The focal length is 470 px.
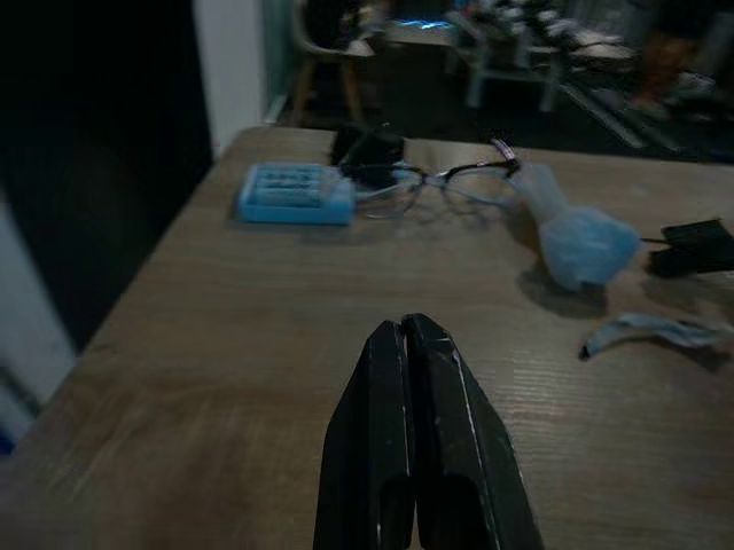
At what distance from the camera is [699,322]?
0.930ft

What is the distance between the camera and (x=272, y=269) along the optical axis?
304mm

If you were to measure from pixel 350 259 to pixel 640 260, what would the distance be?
209 mm

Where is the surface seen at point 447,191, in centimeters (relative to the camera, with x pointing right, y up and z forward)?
(6.8, 6.9, 40.1)

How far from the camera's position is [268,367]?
23.9 centimetres

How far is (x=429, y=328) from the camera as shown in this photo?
93 millimetres

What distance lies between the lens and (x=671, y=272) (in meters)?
0.319

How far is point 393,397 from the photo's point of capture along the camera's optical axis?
77mm

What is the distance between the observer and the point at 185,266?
0.301 metres

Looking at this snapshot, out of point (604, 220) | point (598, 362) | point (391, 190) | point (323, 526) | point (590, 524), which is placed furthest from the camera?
point (391, 190)

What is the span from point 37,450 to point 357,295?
0.171m

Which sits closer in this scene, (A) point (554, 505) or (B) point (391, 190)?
(A) point (554, 505)

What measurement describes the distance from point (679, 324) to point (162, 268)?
31.4cm

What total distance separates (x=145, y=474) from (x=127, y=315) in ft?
0.333

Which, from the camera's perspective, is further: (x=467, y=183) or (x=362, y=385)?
(x=467, y=183)

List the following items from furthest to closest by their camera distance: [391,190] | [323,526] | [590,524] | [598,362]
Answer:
[391,190] > [598,362] > [590,524] > [323,526]

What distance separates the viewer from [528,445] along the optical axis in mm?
211

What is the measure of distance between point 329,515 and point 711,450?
22.6 centimetres

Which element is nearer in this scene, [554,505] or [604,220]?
[554,505]

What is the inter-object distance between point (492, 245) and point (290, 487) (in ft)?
0.727

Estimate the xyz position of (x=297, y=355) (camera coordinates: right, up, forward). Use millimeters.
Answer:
(-36, -43, 246)

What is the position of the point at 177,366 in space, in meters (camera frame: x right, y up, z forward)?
(-0.095, -0.046, 0.236)

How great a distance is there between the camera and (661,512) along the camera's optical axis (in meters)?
0.190
